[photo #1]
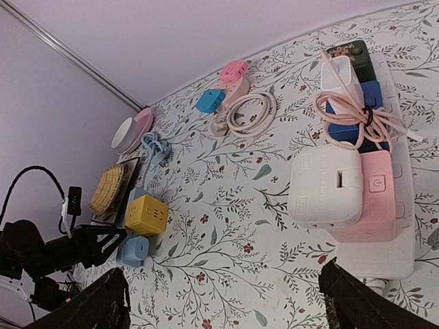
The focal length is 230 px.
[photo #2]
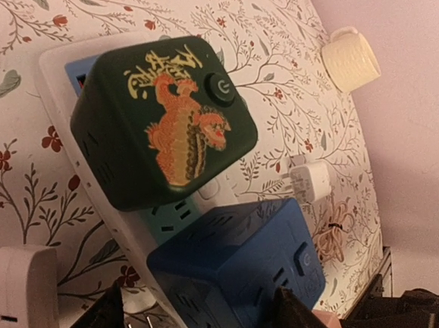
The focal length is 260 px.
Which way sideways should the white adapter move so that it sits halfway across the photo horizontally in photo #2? left
